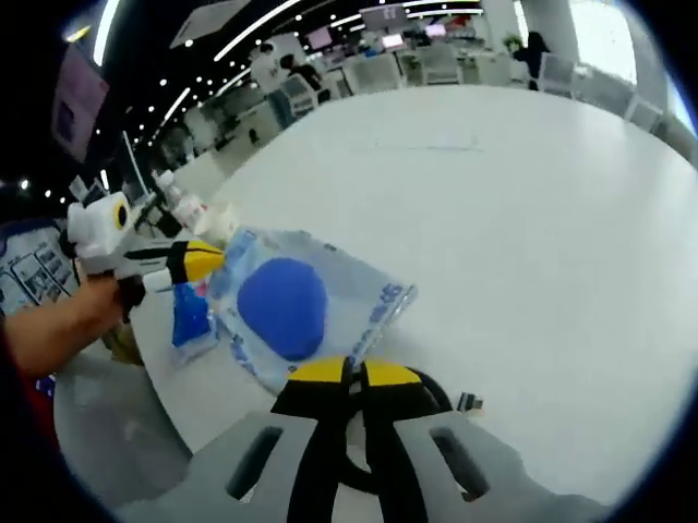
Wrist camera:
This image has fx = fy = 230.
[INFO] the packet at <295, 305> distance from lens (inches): 6.6
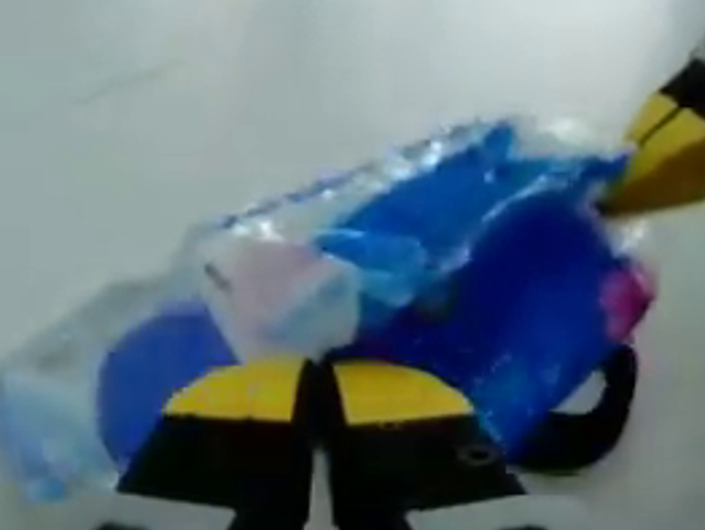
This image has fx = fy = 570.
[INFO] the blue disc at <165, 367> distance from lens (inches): 10.1
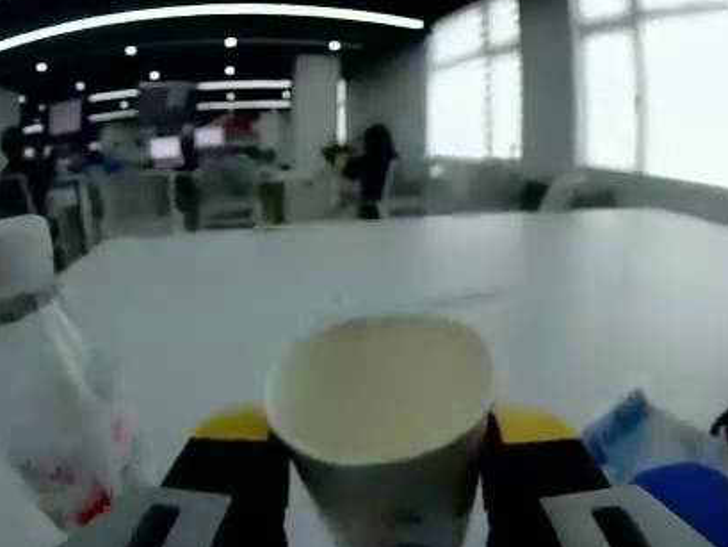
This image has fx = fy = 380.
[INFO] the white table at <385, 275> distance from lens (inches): 23.5
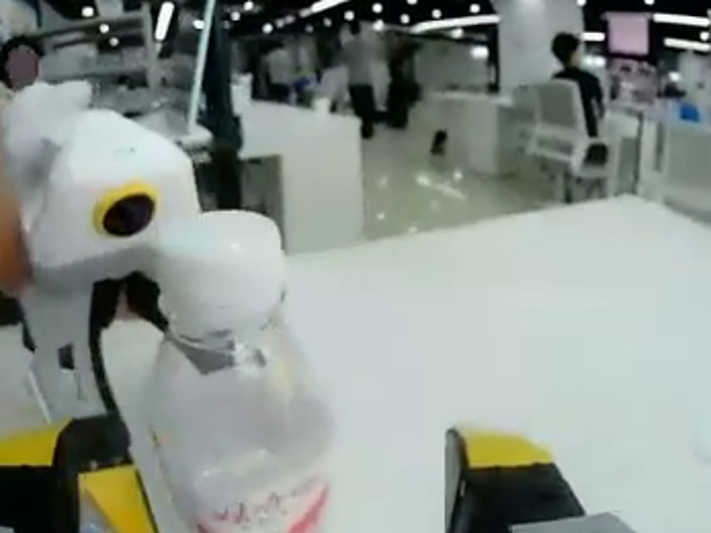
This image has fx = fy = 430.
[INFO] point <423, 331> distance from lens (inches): 15.1
